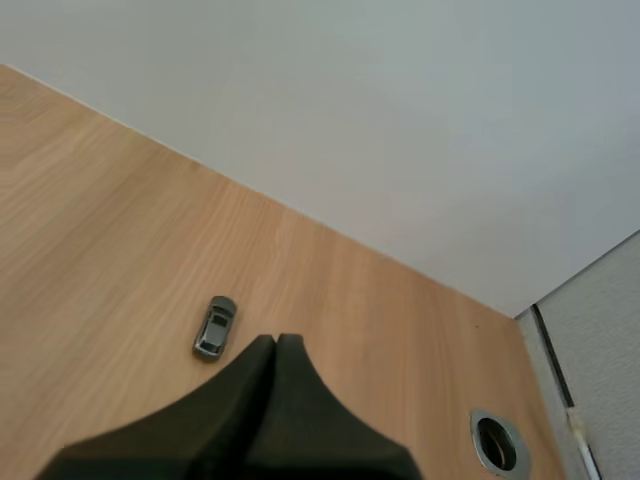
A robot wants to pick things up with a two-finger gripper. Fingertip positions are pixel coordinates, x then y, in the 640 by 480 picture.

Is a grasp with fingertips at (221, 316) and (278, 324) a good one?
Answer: No

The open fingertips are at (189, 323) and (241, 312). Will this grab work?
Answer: Yes

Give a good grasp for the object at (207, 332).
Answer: [[190, 319], [238, 337]]

